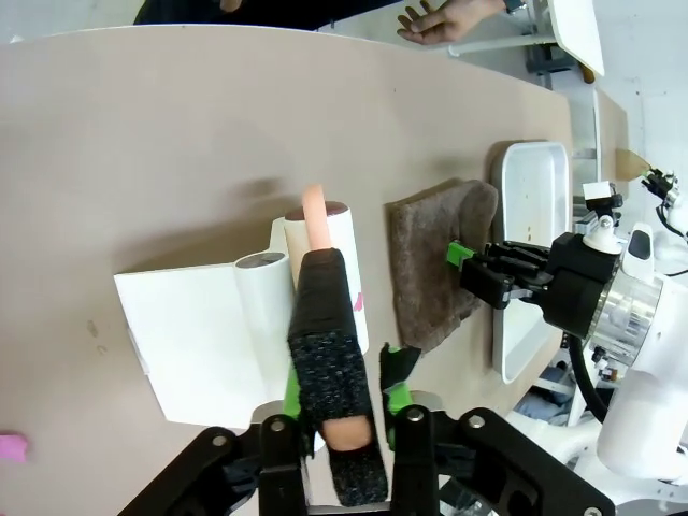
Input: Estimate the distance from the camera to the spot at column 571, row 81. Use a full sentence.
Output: From the lens, the spot at column 571, row 81 is about 2881 millimetres away.
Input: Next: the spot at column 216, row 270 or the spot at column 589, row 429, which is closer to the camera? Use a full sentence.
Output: Depth-wise, of the spot at column 216, row 270 and the spot at column 589, row 429, the nearer is the spot at column 216, row 270.
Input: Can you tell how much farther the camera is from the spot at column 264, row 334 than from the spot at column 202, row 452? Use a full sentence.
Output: Depth-wise, the spot at column 264, row 334 exceeds the spot at column 202, row 452 by 80 millimetres.
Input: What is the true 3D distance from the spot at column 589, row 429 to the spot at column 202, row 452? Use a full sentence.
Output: The direct distance between the spot at column 589, row 429 and the spot at column 202, row 452 works out to 964 millimetres.
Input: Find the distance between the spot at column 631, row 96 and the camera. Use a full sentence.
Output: The z-distance from the camera to the spot at column 631, row 96 is 2610 millimetres.
